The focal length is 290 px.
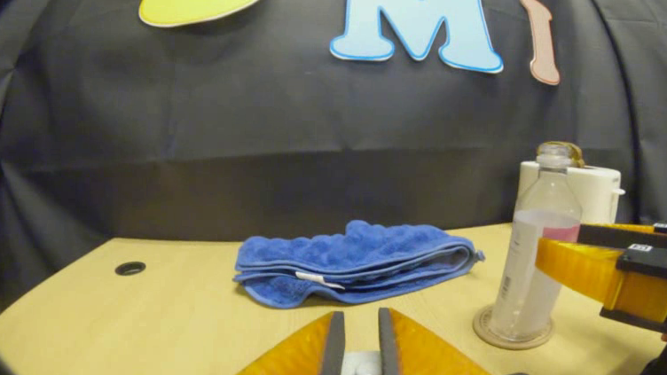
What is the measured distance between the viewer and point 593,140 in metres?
0.518

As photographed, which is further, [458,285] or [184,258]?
[184,258]

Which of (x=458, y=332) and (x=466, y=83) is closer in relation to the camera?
(x=458, y=332)

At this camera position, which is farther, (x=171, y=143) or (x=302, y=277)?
(x=171, y=143)

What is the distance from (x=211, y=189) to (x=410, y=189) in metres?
0.367

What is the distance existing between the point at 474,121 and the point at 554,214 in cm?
40.4

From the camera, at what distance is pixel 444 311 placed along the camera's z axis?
278mm

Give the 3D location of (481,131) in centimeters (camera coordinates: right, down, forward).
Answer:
(29.6, -13.0, 50.8)

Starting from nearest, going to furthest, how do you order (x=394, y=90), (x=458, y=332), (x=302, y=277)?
(x=458, y=332) < (x=302, y=277) < (x=394, y=90)

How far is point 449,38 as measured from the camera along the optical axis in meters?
0.468

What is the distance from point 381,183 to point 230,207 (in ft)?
0.925

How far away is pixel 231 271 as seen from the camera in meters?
0.406

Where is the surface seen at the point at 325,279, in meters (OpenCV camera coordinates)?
(-0.012, 0.124, 0.320)

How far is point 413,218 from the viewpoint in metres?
0.534

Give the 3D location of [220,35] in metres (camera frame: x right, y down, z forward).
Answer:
(-0.220, -0.319, 0.431)

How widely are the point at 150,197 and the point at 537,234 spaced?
23.34 inches

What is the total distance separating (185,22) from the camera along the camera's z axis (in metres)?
0.400

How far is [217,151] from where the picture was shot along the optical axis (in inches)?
18.47

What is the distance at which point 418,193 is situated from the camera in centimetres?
52.2

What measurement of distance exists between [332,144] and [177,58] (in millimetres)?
357

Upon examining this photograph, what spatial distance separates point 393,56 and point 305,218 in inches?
15.02

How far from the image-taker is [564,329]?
7.31 inches

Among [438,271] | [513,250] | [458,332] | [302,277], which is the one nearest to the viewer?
[513,250]
